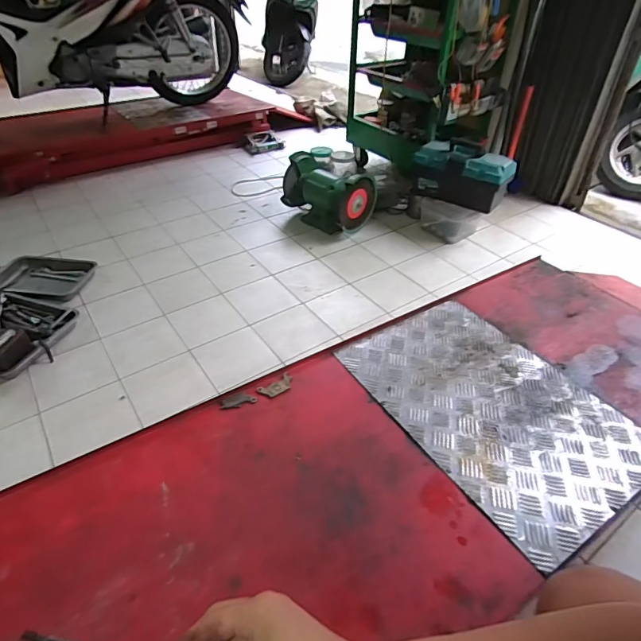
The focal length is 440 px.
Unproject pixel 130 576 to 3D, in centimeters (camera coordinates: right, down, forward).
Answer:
(-29.0, 39.2, 67.9)

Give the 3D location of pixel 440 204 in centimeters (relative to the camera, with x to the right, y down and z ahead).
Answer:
(47.1, -45.2, 173.4)

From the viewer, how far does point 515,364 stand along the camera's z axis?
1.015 m

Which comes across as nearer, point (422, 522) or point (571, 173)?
point (422, 522)

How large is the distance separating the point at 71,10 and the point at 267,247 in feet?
4.347

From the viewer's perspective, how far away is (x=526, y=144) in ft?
6.368

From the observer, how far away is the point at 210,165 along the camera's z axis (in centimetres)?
228.4

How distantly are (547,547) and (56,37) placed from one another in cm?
243.7

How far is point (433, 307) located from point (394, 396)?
0.335 meters

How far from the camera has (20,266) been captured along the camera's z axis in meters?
1.564

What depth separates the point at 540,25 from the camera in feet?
5.666

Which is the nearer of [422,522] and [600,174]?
[422,522]

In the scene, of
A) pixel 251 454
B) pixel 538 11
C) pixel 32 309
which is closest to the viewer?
pixel 251 454

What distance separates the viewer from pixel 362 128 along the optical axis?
83.26 inches

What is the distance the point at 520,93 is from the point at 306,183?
96.2 cm

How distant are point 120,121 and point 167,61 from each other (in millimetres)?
375

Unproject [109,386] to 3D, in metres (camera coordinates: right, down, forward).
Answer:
(-0.562, 0.177, 1.182)

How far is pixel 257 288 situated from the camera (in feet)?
4.948

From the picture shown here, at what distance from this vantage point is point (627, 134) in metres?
2.053

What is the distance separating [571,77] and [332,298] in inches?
51.31

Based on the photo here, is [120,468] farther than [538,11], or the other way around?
[538,11]

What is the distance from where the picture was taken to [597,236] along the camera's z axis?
179.7 centimetres

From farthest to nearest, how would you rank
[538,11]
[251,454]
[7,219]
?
[7,219] > [538,11] > [251,454]
